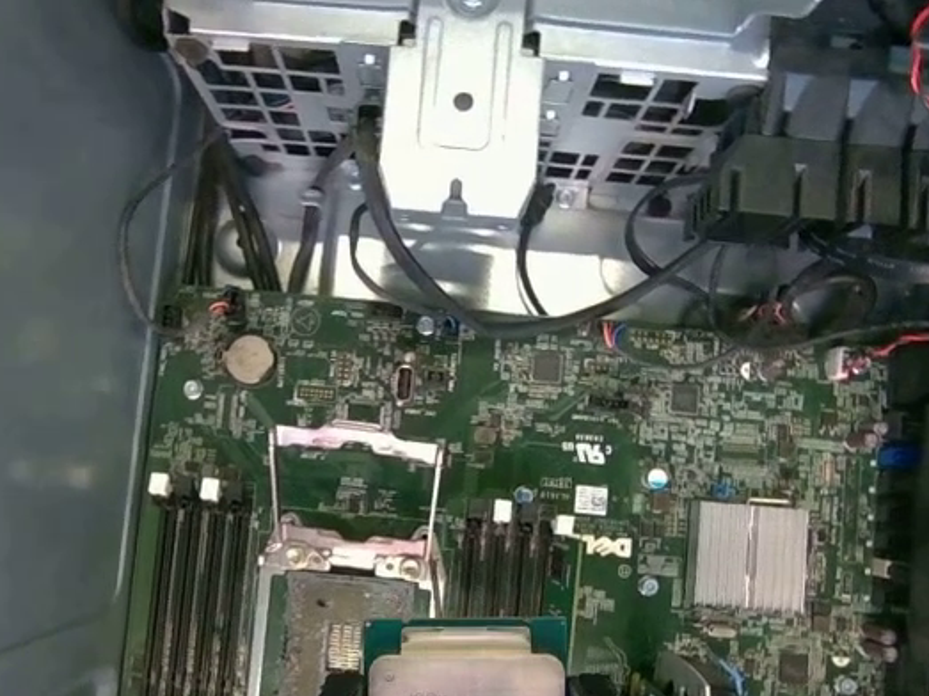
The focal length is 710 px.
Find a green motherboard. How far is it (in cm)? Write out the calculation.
Location: (590, 458)
Endpoints: (141, 526), (871, 576)
Size in the image = √((871 - 141)² + (576 - 526)²) = 732 px
Real size ≈ 30.0 cm
Depth = focal length × real size / size in the image = 710 × 30.0 / 732 = 29.1 cm
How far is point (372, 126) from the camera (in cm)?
23.7
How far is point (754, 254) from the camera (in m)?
0.30
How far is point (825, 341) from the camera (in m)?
0.29
